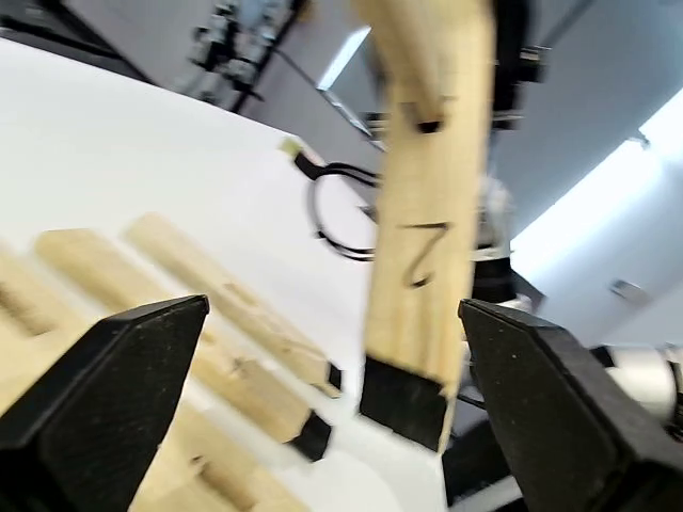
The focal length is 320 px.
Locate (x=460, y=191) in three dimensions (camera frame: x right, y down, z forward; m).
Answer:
(0.048, -0.035, 0.130)

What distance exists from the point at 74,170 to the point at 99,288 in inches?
6.57

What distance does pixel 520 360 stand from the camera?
0.241 ft

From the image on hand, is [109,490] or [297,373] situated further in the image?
[297,373]

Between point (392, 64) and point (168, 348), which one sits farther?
point (392, 64)

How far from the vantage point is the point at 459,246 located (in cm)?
12.9

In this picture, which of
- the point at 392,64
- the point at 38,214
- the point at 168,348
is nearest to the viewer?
the point at 168,348

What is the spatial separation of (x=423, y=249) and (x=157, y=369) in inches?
3.96

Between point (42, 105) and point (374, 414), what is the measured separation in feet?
1.476

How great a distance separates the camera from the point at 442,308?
0.422 feet

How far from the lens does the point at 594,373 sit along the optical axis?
0.217 ft

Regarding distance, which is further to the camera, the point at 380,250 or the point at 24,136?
the point at 24,136

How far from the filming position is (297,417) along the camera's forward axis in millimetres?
247

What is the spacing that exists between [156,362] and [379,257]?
91mm

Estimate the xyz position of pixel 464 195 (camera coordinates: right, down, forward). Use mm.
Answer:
(50, -34, 130)

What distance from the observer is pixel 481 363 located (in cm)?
8.8

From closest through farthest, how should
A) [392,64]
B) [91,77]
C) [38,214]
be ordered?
[392,64] < [38,214] < [91,77]

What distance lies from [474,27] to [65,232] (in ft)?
0.875

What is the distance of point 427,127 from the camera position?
0.135 metres

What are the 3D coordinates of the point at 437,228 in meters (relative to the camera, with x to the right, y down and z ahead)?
(0.039, -0.020, 0.131)

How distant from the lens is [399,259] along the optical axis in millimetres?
135

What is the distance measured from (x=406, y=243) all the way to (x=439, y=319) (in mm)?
34

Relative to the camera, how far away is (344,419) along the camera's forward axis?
0.312 metres
